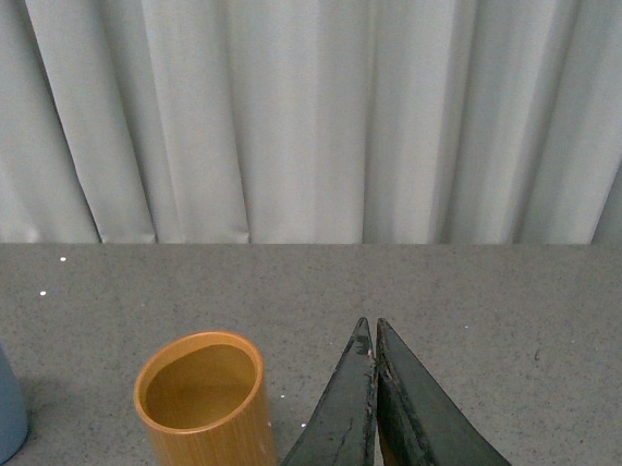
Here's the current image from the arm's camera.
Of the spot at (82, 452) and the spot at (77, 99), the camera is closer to the spot at (82, 452).
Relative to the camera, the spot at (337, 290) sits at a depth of 55.6 cm.
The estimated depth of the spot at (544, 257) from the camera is 61.2 cm.
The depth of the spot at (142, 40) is 53.0 cm.
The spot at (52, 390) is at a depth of 43.8 cm.
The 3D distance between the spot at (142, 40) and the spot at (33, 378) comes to 40.0 cm.
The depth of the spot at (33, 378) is 45.2 cm.
